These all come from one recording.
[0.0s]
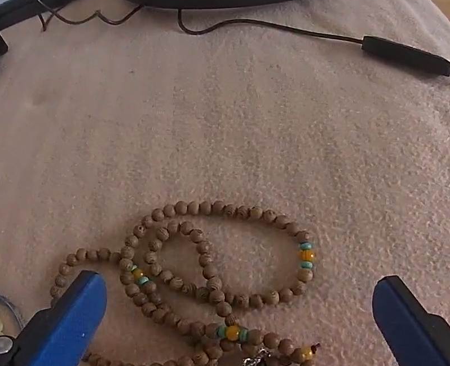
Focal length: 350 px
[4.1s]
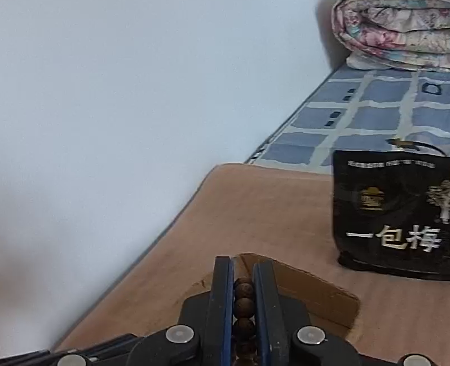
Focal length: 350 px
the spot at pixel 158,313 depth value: 17.1 inches.
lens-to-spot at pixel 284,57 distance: 33.2 inches.
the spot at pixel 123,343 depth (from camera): 7.9 inches.
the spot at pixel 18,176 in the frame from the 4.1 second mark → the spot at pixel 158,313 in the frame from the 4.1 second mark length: 10.0 inches.
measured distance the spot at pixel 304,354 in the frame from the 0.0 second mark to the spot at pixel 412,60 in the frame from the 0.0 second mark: 8.1 inches.
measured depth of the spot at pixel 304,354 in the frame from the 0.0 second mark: 4.9 inches.
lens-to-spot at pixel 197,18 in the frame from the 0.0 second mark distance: 11.0 inches.
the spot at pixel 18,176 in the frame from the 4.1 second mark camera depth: 15.0 inches.
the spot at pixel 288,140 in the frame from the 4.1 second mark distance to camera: 30.0 inches.
